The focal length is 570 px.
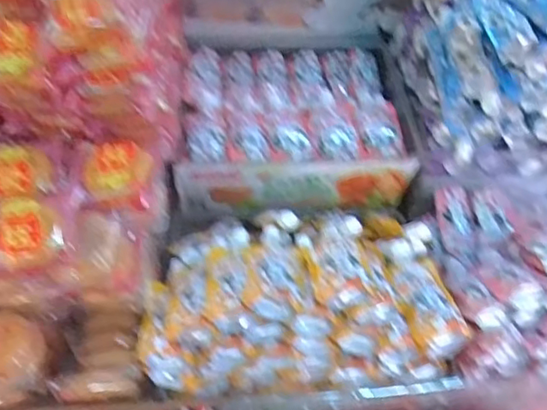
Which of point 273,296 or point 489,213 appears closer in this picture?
point 273,296

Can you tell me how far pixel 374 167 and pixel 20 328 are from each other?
1.404 feet

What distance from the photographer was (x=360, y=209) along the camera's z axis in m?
0.725

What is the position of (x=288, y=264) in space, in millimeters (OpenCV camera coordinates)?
(15, 60, 581)

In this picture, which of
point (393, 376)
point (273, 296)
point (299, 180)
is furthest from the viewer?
point (299, 180)

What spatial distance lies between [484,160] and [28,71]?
1.818 ft

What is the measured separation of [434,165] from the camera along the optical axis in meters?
0.719

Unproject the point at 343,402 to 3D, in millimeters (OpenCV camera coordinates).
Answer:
(73, 206, 597)

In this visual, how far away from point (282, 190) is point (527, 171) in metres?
0.318

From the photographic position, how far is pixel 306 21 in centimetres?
80.9

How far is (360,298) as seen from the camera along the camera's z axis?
1.790 ft

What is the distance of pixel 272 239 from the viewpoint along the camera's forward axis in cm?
62.3

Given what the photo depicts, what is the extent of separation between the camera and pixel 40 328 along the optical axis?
1.913 feet

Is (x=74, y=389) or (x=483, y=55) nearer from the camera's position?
(x=74, y=389)

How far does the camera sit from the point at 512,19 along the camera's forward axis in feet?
1.970

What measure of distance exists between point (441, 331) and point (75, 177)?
0.395 meters

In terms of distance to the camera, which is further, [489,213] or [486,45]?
[489,213]

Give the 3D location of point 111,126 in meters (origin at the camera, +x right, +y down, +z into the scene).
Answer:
(-0.176, -0.085, 0.625)

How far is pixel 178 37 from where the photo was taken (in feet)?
2.421

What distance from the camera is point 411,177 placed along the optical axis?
72.1 cm

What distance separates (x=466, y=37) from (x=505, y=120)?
0.383 ft

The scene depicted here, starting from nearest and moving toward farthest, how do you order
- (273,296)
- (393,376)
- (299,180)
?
(273,296)
(393,376)
(299,180)
